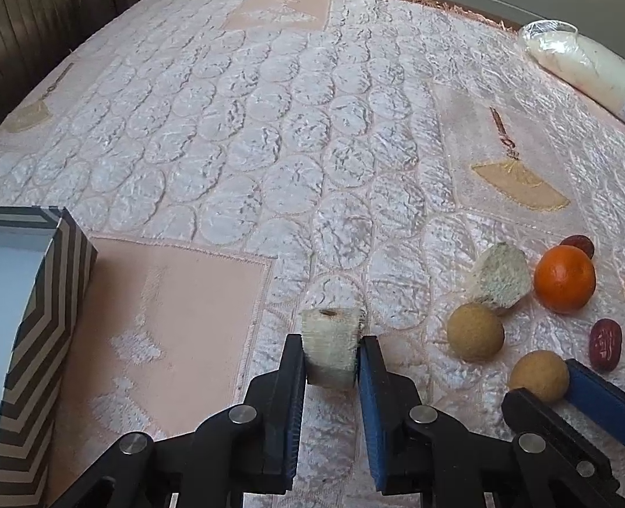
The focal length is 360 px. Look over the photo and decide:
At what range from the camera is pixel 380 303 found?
151 mm

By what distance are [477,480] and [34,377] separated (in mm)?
146

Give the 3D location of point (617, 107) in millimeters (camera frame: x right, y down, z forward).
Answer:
(334, -166, 264)

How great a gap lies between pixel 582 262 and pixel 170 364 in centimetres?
19.2

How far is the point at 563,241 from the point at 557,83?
256mm

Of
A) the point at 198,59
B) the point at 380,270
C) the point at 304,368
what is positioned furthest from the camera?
the point at 198,59

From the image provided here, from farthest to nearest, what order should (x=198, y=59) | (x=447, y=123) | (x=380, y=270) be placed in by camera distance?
(x=198, y=59) > (x=447, y=123) > (x=380, y=270)

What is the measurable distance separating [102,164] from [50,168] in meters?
0.04

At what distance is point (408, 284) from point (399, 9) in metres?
0.36

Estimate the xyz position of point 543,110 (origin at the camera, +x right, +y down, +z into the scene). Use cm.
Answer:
(20.8, -13.3, 25.8)

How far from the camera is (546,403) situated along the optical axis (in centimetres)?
11.5

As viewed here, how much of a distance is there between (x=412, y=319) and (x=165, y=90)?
229mm

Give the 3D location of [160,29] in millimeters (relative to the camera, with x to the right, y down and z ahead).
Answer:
(-160, -232, 295)

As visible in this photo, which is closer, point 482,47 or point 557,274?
point 557,274

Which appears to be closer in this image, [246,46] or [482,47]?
[246,46]

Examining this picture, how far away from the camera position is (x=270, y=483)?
6.7cm

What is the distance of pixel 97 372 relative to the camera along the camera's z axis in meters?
0.13

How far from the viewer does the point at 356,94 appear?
0.23m

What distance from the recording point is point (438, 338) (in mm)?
144

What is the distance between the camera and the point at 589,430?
0.390 ft

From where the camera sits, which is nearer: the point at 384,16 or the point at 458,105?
the point at 458,105

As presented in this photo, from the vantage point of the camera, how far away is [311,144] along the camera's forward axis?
202mm

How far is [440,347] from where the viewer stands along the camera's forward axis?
0.14m
